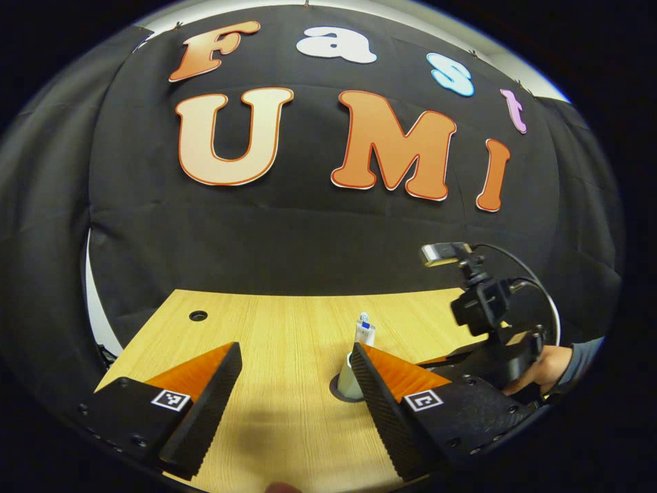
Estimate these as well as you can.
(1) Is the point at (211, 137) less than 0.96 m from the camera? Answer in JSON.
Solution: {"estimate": true}
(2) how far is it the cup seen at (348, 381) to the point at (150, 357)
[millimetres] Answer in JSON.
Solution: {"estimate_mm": 458}
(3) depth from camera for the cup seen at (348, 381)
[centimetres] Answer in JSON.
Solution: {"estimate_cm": 32.8}
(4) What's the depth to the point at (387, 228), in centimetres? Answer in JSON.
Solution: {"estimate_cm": 66.0}
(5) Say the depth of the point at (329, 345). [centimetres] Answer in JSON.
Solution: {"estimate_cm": 52.0}
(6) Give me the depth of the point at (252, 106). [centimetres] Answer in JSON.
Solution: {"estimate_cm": 43.4}
